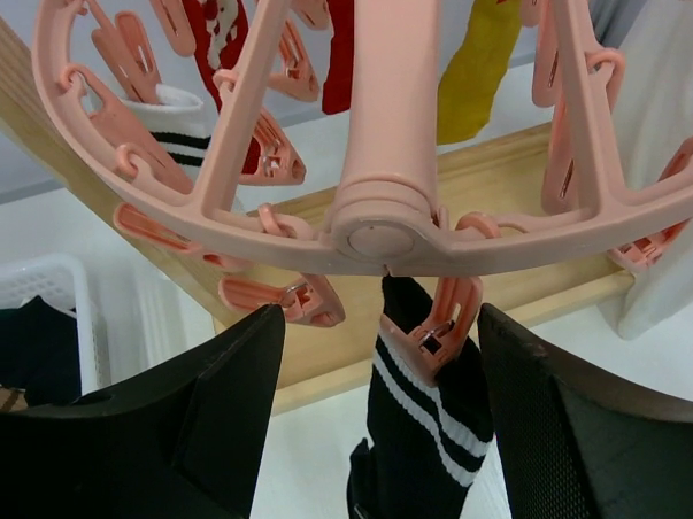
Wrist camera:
Q: The white garment at (x=672, y=99), left of the hand or right of it? Use a full sentence.
A: For alignment with the white garment at (x=672, y=99), the direction of travel is right.
Q: How far must you still advance to be level with the white garment at (x=672, y=99)? Use a full sentence.
A: The approach depth from the fingertips to the white garment at (x=672, y=99) is about 29.1 cm.
